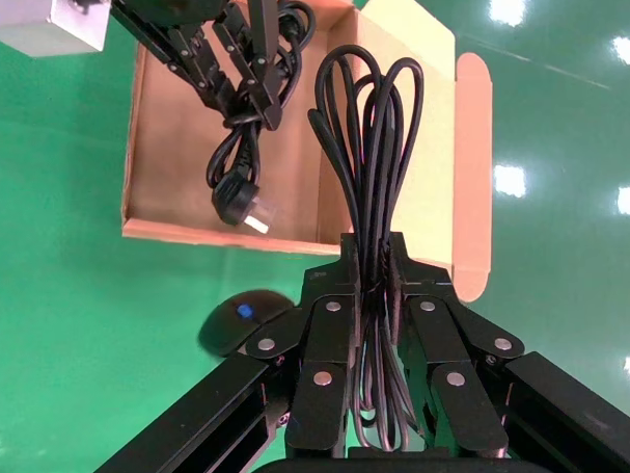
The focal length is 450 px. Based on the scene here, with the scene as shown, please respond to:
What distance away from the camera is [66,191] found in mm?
370

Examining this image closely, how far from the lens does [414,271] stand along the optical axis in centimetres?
13.2

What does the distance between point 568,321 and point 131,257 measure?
1.768 feet

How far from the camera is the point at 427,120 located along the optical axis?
0.508 metres

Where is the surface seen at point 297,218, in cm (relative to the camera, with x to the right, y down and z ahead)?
(-1.6, -1.7, 44.0)

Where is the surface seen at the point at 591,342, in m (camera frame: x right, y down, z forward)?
(0.383, 0.147, 0.597)

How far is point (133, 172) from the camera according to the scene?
386mm

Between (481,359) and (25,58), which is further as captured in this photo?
(25,58)

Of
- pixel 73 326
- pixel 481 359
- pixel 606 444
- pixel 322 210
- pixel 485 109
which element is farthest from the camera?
pixel 485 109

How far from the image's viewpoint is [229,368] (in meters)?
0.096

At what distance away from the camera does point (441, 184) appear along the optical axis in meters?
0.509

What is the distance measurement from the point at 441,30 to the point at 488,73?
0.089 metres

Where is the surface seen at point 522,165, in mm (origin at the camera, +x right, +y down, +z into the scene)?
(272, -92, 576)

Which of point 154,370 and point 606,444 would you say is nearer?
point 606,444

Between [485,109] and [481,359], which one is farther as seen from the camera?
[485,109]

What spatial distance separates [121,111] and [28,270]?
0.146 meters

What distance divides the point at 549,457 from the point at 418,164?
436 millimetres

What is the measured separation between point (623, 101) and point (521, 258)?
352 mm

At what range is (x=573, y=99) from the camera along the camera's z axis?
2.075 feet

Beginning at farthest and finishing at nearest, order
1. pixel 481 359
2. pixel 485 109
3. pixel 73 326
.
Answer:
1. pixel 485 109
2. pixel 73 326
3. pixel 481 359

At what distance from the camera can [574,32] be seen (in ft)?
2.139

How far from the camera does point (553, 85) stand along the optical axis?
2.027 ft

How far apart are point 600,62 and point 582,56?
0.135ft
